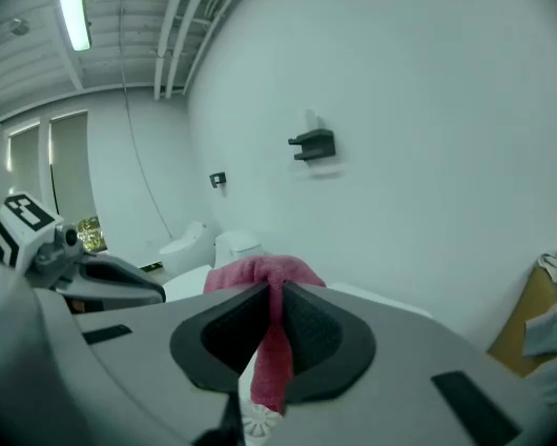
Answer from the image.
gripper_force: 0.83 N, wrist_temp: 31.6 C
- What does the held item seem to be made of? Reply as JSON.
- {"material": "fabric"}
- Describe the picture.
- A gripper with black fingertips holds a pinkish-red cloth in a white-walled room with a toilet, a black wall fixture and a robot arm at the left.
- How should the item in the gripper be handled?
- Grip gently, keep it from snagging
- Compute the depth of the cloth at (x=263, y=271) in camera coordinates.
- I'd estimate 11.1 cm.
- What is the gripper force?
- 0.83 N
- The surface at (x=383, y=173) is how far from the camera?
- Close to 45.7 cm.
